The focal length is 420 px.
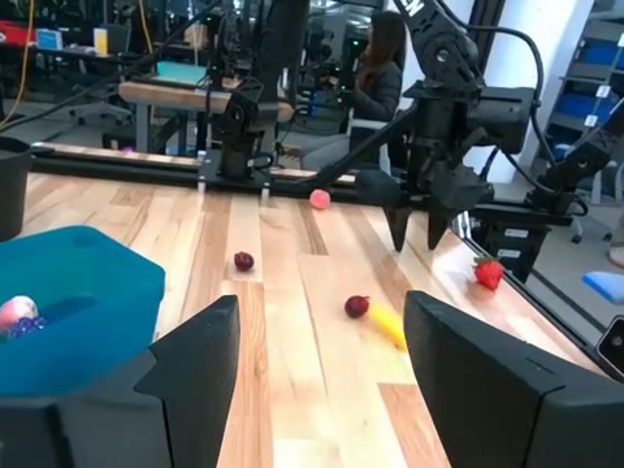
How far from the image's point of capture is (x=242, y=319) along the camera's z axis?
1.315 feet

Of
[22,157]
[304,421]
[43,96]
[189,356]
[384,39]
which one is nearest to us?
[189,356]

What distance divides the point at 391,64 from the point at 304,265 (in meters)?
2.146

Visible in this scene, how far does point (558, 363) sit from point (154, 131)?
7.720 ft

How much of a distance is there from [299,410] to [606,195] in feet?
15.295

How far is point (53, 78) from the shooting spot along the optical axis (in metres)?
4.038

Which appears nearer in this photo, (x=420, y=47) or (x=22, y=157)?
(x=22, y=157)

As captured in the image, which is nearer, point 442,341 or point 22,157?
point 442,341

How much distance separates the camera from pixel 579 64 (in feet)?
16.601

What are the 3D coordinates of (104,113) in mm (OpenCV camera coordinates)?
(-2186, -1266, 4273)

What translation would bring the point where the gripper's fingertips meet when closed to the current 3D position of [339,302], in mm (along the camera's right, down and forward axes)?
(27, 54, 350)

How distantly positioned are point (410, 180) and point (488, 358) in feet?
1.701

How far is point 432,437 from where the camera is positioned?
31.1 cm

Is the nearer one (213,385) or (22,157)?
(213,385)

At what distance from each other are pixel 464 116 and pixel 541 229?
451mm

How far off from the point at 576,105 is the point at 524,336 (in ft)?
18.688

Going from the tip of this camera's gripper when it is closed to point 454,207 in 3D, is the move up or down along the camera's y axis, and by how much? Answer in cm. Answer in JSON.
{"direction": "up", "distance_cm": 5.2}

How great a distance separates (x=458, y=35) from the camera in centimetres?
49.9

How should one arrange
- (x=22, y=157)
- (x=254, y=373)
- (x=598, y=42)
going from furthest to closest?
(x=598, y=42), (x=22, y=157), (x=254, y=373)

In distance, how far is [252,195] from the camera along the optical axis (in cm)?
73.6

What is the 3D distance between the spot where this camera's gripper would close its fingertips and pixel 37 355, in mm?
218

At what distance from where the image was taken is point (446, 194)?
529 mm

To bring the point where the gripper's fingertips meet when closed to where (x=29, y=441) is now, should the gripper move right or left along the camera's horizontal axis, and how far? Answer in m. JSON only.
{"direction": "left", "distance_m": 0.026}

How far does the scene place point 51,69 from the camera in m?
3.985

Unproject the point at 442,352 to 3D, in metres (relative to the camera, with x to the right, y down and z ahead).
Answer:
(0.026, 0.024, 0.086)

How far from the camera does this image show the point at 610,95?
4.797 m

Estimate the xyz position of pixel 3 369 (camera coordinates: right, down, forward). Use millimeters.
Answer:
(-175, 77, 223)
